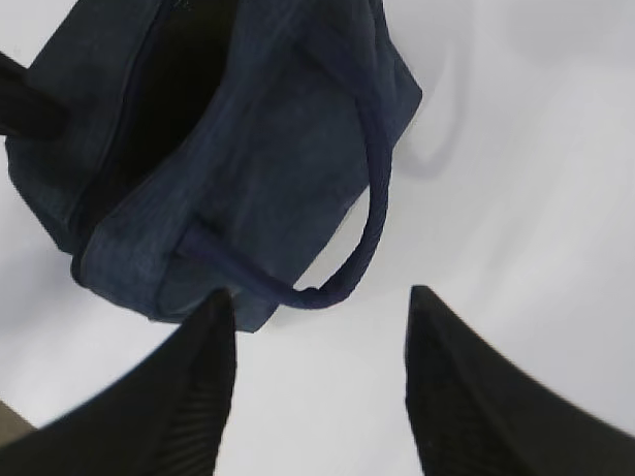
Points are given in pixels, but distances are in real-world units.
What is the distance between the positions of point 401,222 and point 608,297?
0.16 meters

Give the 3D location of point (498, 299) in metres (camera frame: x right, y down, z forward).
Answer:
(0.140, 0.048, 0.396)

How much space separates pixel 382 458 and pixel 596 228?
241 mm

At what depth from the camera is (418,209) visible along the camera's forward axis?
41.4 cm

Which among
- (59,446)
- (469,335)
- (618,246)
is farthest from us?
(618,246)

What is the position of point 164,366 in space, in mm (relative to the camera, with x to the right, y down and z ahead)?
(-25, 21, 85)

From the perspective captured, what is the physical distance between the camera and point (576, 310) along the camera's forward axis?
38.7cm

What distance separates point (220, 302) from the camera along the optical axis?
108 mm

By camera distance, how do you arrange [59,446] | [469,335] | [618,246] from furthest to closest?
[618,246], [469,335], [59,446]

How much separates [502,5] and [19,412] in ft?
1.77

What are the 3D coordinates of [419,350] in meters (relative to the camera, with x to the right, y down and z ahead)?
(0.021, 0.023, 0.104)

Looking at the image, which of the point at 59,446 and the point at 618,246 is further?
the point at 618,246

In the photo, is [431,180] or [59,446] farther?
[431,180]

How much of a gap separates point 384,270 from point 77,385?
10.93 inches

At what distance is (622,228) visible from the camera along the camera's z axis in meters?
0.39

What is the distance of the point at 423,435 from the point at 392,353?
307mm

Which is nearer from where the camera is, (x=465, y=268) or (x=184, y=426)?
(x=184, y=426)

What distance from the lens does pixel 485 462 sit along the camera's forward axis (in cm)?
6.9

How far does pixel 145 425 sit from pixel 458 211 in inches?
14.55

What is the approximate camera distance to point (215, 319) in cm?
10.0

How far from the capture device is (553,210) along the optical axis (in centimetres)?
39.8

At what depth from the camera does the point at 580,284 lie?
388 millimetres

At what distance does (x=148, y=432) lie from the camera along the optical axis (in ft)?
0.22
